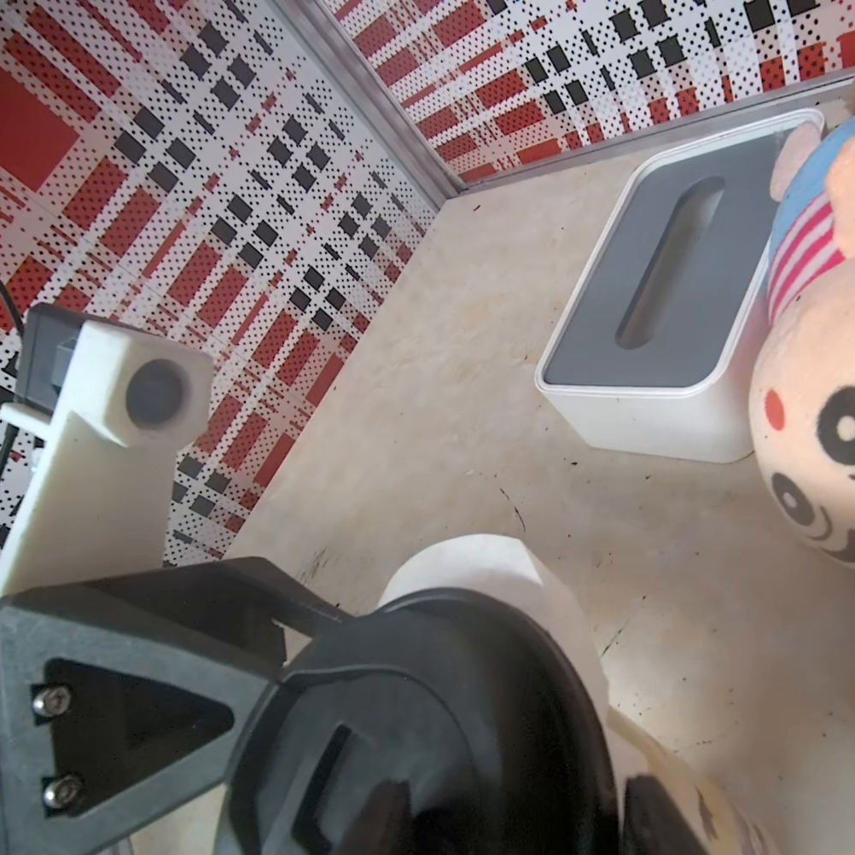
teleop check: sideways distance from claw to the black lid at pixel (434, 695) in cm? Count left as positive. -> 1.4
Up or down in the image to point at the black lid at pixel (434, 695)? -> up
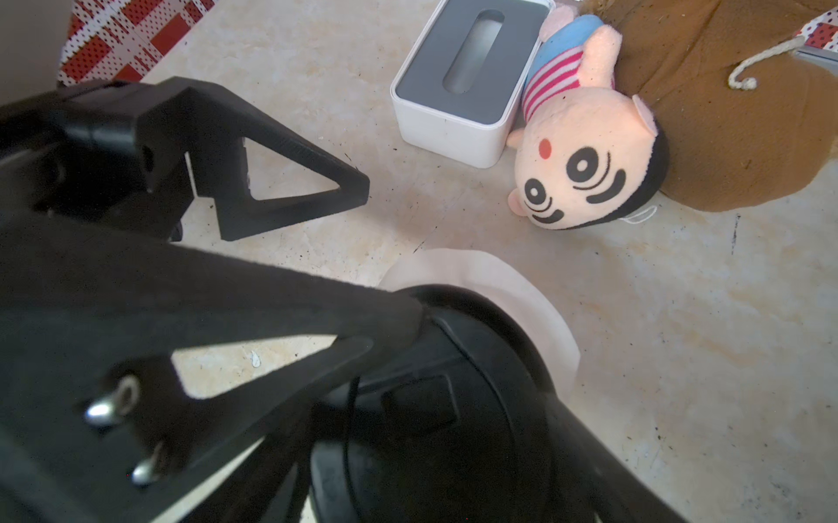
teleop check: sideways distance from claw to the brown plush at pixel (749, 140) in cm? Use signs: + is left. -> -23.7
Up or down in the image to point at the brown plush at pixel (749, 140)? -> up
